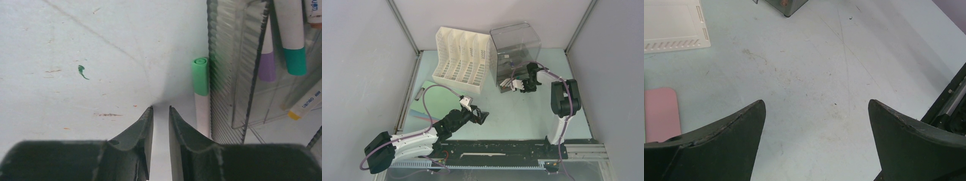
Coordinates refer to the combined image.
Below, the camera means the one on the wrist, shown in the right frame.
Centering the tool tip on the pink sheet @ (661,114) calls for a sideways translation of 0.18 meters to the left.
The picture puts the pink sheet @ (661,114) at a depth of 0.21 meters.
